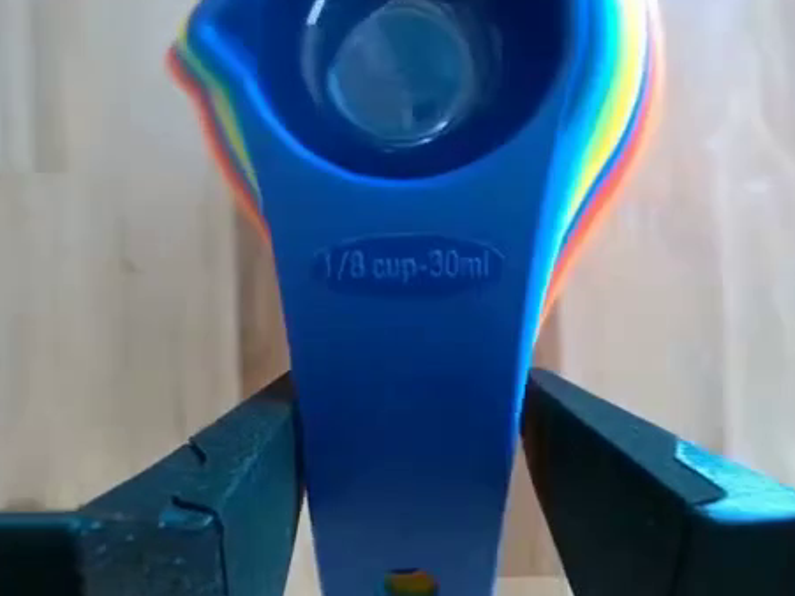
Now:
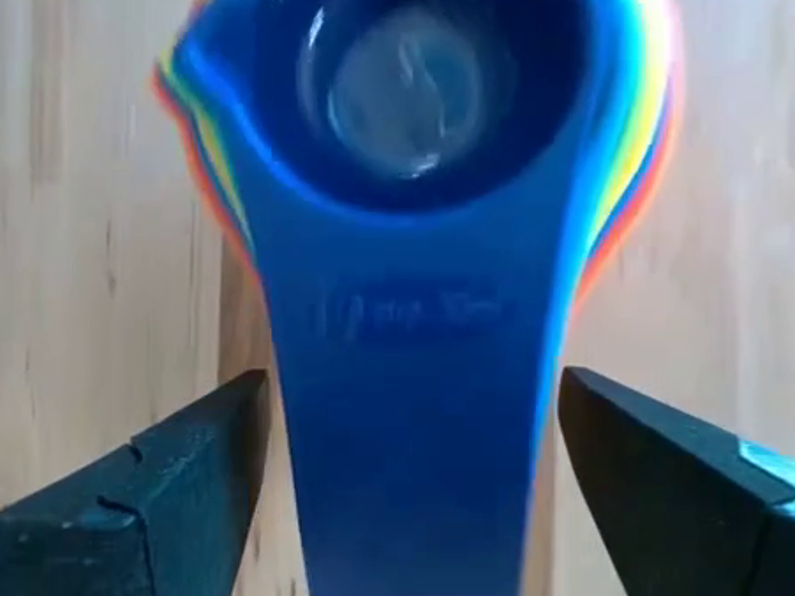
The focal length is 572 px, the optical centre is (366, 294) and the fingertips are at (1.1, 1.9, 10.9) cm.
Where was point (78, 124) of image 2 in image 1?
[83, 118]
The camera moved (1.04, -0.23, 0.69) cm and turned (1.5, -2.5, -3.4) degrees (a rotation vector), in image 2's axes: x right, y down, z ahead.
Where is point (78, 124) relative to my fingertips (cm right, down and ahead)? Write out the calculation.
Same point in image 1: (83, 118)
Lens distortion: small
Corrected for the turn = (83, 118) rotated by (-1.5, 2.5, 3.4) degrees = (126, 122)
Parallax in x = 126 − 78 = 48 px
Pixels from centre = 126 − 366 = -240 px
Depth = (focal length × move right − pixels from centre × move ahead) / parallax = (572 × 1.04 − (-240) × 0.69) / 48 = (594.88 − (-165.6)) / 48 = 760.48 / 48 = 15.8 cm
Right of the camera = (x − centre x) × depth / focal length = (78 − 366) × 15.8 / 572 = -8.0 cm
Down from the camera = (y − centre y) × depth / focal length = (124 − 294) × 15.8 / 572 = -4.7 cm
Offset = (right, down, depth) − fingertips = (-8.0, -4.7, 15.8) − (1.1, 1.9, 10.9) = (-9.1, -6.6, 4.9) cm
Between the fingers? no
